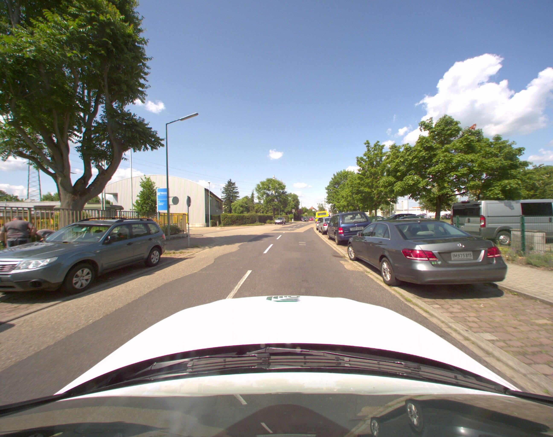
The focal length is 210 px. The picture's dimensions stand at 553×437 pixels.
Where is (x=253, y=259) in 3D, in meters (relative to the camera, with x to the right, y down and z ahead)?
(-0.94, 1.47, 7.28)

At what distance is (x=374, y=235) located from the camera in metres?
5.67

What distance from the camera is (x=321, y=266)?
6343 mm

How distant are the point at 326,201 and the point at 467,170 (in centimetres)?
4284

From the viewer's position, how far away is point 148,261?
23.4ft

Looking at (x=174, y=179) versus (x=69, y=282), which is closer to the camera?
(x=69, y=282)

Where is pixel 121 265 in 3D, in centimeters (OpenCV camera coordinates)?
(-458, 136, 594)

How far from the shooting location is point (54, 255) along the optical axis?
429 centimetres

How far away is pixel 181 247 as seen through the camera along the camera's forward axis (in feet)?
35.6

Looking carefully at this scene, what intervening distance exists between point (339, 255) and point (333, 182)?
140 feet

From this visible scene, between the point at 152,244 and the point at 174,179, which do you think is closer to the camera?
the point at 152,244

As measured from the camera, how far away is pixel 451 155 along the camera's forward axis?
10.4 meters

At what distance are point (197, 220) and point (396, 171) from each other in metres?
33.8

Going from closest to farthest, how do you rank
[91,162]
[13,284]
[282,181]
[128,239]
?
1. [13,284]
2. [128,239]
3. [91,162]
4. [282,181]

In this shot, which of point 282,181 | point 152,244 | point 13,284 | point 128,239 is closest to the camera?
point 13,284

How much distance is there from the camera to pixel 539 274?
176 inches

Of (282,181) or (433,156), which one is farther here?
(282,181)

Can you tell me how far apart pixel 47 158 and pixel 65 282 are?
31.6 feet

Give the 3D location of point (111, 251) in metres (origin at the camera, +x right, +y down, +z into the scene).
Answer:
(-4.58, 0.92, 5.59)

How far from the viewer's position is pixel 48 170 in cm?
959

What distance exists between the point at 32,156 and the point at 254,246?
35.3 ft

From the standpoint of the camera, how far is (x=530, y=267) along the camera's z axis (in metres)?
5.05

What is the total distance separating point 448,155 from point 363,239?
837 centimetres
